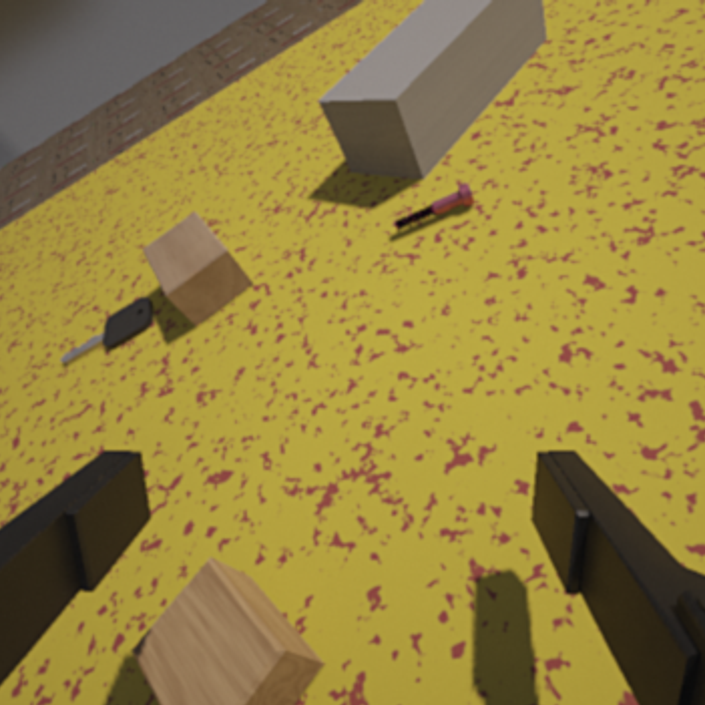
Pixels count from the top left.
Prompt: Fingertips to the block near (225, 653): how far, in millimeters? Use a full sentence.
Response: The distance from the fingertips to the block near (225, 653) is 49 mm.

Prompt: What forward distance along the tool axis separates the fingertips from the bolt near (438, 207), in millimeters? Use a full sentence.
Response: The gripper's remaining advance to be level with the bolt near (438, 207) is 128 mm.

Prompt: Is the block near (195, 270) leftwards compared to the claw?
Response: yes

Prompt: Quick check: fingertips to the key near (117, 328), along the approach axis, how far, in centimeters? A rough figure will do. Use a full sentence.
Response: For the fingertips to be even with the key near (117, 328), the arm must advance 16 cm.

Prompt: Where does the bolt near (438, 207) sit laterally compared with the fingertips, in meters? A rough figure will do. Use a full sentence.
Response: The side offset from the fingertips to the bolt near (438, 207) works out to 0.03 m right.

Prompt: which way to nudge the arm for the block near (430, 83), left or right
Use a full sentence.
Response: To reach the block near (430, 83), the hand has to go right.

